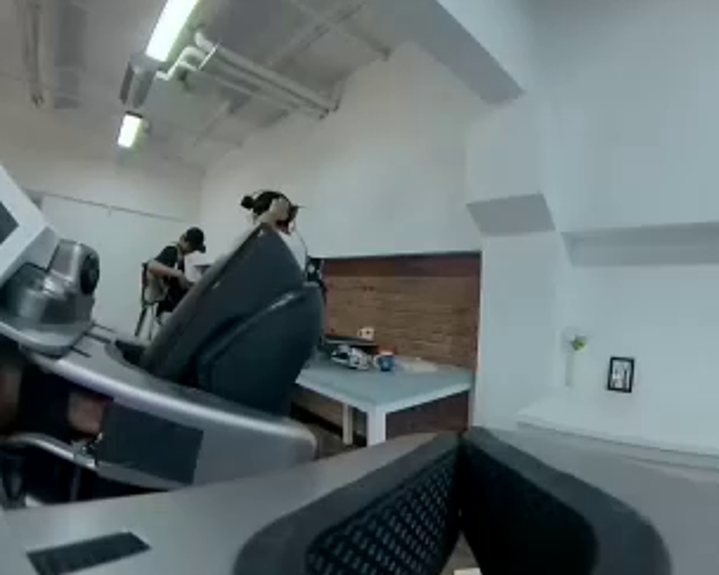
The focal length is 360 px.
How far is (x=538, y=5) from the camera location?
4.801 ft

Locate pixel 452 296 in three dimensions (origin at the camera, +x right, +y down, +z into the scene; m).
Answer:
(0.528, 0.060, 2.003)

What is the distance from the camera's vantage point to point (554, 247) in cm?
136.4

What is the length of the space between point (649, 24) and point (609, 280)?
1251mm

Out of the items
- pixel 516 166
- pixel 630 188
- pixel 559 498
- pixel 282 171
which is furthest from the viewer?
pixel 282 171

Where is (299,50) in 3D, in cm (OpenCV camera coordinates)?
(-60.6, -194.1, 271.7)

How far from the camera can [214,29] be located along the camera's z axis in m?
2.526

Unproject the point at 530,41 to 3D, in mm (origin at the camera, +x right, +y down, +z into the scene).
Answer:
(796, -1255, 1404)

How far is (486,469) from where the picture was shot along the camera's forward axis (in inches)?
3.69

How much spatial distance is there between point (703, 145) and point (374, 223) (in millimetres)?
1941

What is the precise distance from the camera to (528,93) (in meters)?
1.345

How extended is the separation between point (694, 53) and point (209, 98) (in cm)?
436.1

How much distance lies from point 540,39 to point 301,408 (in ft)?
10.777

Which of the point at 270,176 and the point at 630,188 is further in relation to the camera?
the point at 270,176

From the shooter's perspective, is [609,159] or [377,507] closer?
[377,507]

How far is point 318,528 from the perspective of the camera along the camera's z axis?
2.70 inches

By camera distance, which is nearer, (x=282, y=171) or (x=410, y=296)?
(x=410, y=296)

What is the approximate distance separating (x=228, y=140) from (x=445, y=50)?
424.0cm

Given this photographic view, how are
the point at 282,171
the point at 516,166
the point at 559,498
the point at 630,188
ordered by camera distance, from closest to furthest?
the point at 559,498 → the point at 630,188 → the point at 516,166 → the point at 282,171

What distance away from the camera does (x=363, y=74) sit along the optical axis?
9.008 feet

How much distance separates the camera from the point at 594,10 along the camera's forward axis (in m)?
1.207

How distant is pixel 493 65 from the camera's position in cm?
123.7

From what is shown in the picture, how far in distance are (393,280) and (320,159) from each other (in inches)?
53.87
